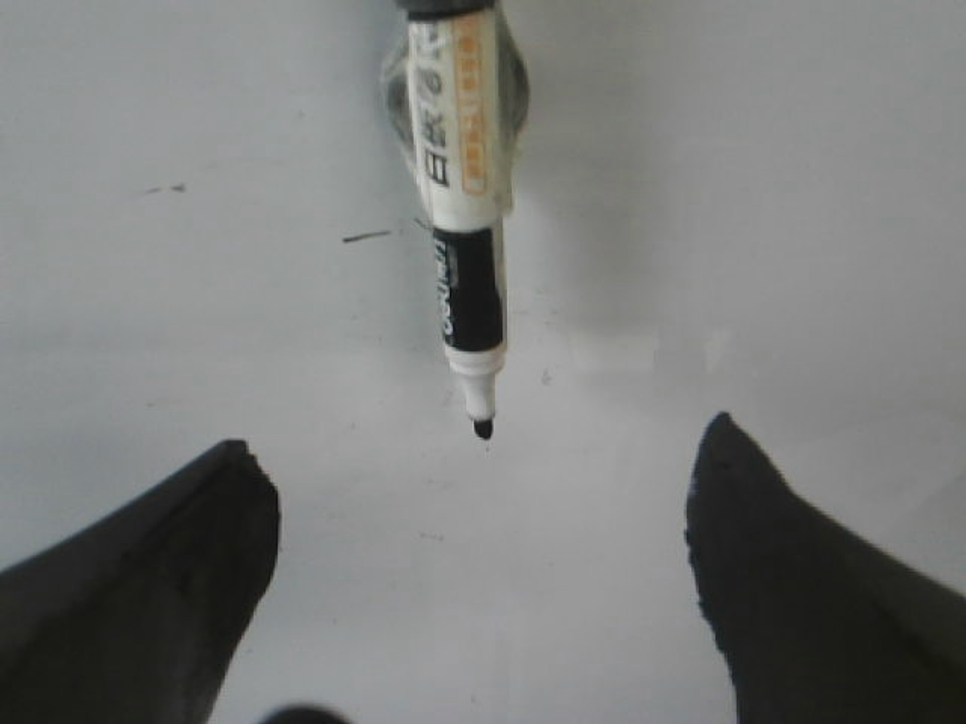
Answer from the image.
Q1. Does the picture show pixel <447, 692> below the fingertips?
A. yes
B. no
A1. A

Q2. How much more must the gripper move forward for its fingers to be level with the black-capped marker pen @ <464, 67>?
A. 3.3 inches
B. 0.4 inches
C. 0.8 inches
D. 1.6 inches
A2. D

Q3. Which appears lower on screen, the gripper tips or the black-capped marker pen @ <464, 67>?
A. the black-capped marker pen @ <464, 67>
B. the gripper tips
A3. B

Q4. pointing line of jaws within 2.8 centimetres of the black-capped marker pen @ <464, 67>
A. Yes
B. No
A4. B

